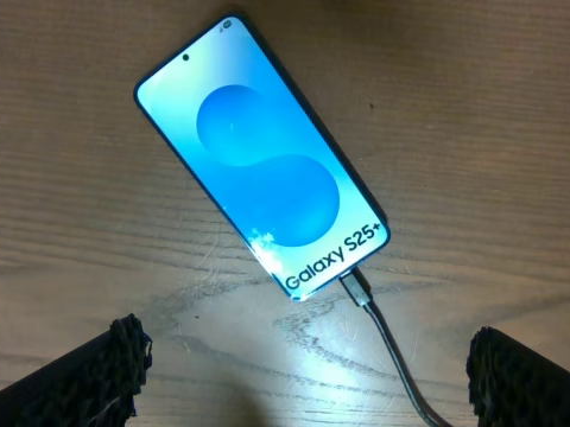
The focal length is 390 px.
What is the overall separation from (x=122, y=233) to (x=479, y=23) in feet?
0.797

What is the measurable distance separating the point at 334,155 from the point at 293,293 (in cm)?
8.8

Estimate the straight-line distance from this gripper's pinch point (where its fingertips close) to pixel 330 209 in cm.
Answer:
13.7

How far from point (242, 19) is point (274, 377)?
0.223 metres

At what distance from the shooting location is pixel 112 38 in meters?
0.217

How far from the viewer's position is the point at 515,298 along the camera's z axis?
24.6 centimetres

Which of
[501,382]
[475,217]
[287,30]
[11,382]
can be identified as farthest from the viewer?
[11,382]

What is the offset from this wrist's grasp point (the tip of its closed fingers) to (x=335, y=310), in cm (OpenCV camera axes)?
(2.8, 2.9, 15.6)

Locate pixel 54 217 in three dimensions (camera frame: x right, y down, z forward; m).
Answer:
(-0.139, 0.003, 0.241)

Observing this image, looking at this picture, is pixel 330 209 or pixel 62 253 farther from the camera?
pixel 62 253

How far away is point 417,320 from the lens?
0.824ft

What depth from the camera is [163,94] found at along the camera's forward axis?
21.5cm

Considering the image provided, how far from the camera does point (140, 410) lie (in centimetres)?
27.1

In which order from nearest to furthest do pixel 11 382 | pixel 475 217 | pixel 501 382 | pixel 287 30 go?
pixel 501 382, pixel 287 30, pixel 475 217, pixel 11 382

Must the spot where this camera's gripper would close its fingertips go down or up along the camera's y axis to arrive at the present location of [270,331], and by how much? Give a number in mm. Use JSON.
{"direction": "down", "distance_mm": 44}

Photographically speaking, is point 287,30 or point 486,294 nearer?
point 287,30

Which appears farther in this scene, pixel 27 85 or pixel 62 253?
pixel 62 253

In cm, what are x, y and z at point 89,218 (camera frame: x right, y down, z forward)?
(-11.8, 0.3, 24.0)

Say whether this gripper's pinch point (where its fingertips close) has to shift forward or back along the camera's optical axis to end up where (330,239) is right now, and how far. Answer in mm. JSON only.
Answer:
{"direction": "forward", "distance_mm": 135}

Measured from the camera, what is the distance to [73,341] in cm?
25.9

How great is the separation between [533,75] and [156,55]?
8.56 inches

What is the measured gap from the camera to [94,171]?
0.234 meters

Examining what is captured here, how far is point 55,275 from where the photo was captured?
24.9 centimetres

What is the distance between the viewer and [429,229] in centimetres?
23.7

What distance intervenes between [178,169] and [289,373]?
153mm

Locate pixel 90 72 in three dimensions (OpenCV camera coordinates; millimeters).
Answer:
(-108, -79, 222)
